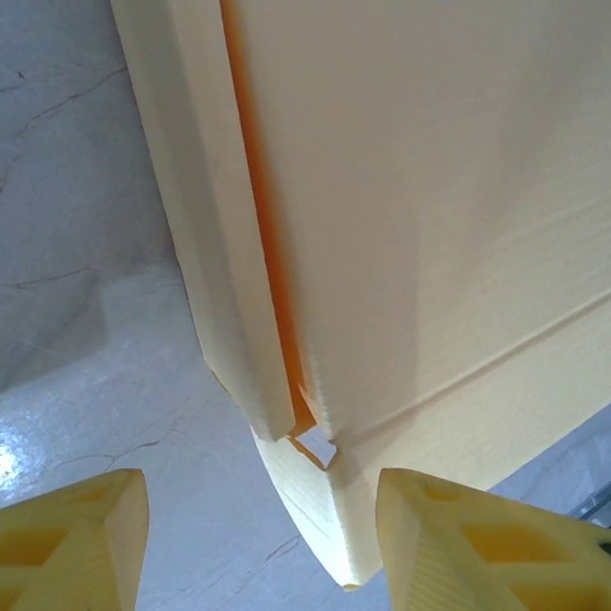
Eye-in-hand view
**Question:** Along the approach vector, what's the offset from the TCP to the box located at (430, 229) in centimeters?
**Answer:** 2.1

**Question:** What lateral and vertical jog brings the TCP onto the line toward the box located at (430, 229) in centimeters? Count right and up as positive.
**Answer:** [+3.1, +4.5]

